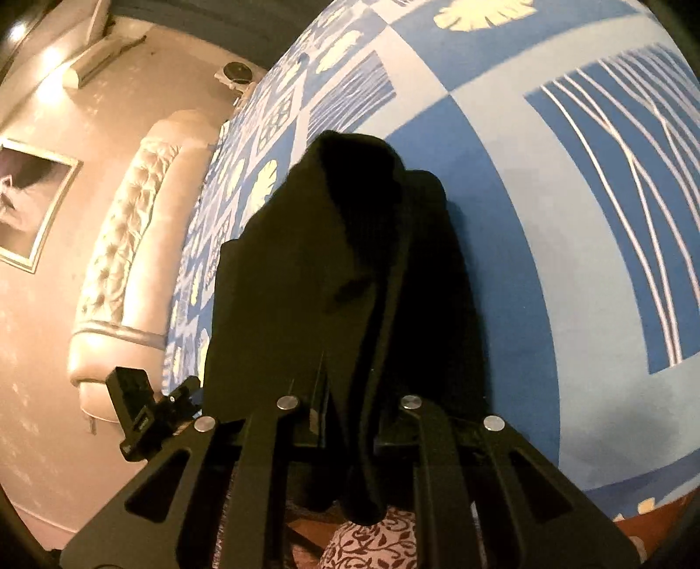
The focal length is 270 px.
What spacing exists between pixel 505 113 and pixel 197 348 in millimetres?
702

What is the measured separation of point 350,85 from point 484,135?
251mm

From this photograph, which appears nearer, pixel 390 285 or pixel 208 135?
pixel 390 285

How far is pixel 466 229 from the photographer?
0.442 ft

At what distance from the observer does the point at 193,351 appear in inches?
23.45

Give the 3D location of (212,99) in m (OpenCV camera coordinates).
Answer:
(-1.313, -1.752, 1.843)

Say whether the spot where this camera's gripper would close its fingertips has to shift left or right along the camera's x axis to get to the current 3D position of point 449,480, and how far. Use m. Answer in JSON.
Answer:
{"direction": "right", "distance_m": 0.021}

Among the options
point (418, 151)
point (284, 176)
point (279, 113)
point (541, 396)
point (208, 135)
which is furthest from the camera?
point (208, 135)

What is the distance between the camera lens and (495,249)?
4.72 inches

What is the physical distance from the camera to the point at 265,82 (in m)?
1.04

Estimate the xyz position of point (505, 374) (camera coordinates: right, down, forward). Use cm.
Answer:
(6.9, 4.0, 10.2)

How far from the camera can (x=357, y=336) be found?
9.6 centimetres

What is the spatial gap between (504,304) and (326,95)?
400mm

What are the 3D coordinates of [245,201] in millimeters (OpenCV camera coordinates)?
(-216, -168, 498)

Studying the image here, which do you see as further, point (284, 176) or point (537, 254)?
point (284, 176)

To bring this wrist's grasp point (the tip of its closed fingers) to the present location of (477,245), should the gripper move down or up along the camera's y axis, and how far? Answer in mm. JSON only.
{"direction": "up", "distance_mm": 57}

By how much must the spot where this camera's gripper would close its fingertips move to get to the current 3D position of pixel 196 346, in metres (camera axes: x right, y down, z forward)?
(-0.382, 0.116, 0.442)

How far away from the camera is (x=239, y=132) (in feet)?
3.25

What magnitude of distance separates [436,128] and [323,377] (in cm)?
17.8

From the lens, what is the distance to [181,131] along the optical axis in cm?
136.0

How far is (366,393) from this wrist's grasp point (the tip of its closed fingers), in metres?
0.04

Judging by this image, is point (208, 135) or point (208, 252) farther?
point (208, 135)

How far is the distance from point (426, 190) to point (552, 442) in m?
0.14

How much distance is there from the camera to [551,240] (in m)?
0.10

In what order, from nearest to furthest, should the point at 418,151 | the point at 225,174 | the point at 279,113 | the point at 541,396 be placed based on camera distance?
1. the point at 541,396
2. the point at 418,151
3. the point at 279,113
4. the point at 225,174

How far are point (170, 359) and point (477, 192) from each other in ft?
3.91

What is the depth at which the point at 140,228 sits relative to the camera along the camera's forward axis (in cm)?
113.2
